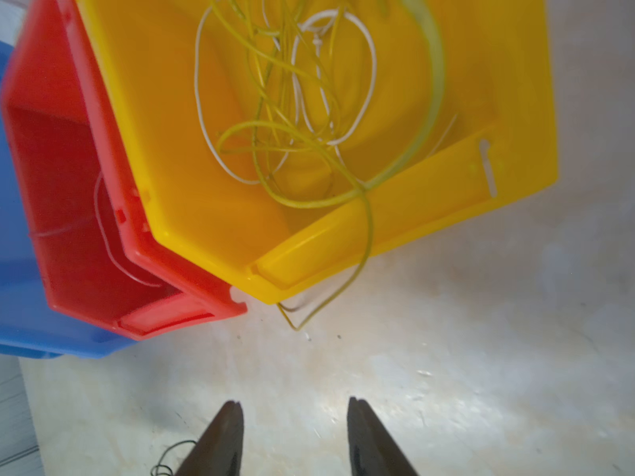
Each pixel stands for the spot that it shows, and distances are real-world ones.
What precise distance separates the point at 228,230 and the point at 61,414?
53.7 centimetres

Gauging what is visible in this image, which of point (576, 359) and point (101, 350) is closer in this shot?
point (576, 359)

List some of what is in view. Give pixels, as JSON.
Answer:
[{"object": "yellow bin", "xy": [517, 122]}]

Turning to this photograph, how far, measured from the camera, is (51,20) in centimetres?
13.3

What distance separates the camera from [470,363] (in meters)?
0.12

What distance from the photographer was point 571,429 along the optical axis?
110mm

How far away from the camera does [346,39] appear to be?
0.14 meters

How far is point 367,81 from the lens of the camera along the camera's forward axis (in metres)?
0.13

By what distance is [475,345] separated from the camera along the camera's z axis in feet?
0.41

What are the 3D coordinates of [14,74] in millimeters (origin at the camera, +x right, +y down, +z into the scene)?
(-182, -91, 150)

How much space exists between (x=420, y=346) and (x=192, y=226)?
0.393ft

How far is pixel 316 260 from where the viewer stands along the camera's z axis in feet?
0.38

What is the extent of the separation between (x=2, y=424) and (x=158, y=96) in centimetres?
75.5

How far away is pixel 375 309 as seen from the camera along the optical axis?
14.3 cm

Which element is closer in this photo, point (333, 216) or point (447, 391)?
point (333, 216)

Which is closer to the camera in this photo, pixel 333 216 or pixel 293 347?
pixel 333 216

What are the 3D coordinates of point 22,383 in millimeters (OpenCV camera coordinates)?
(-615, 281, 490)

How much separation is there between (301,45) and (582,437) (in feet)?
0.67
